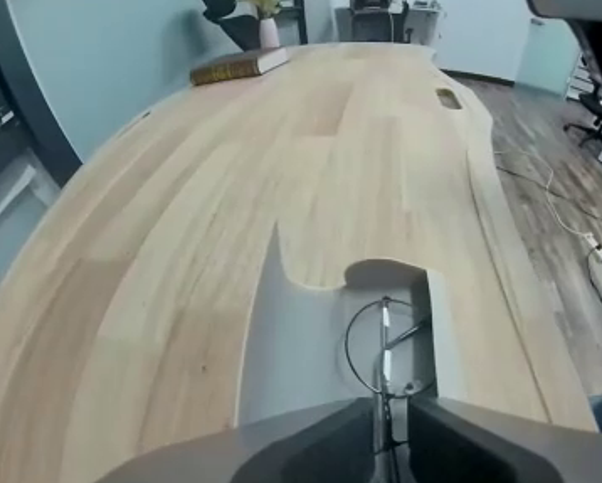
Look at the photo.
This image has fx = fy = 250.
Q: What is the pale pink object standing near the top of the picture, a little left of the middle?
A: a vase
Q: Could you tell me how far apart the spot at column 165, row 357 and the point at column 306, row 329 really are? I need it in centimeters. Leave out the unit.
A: 9.2
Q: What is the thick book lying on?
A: a wooden table
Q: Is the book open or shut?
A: shut
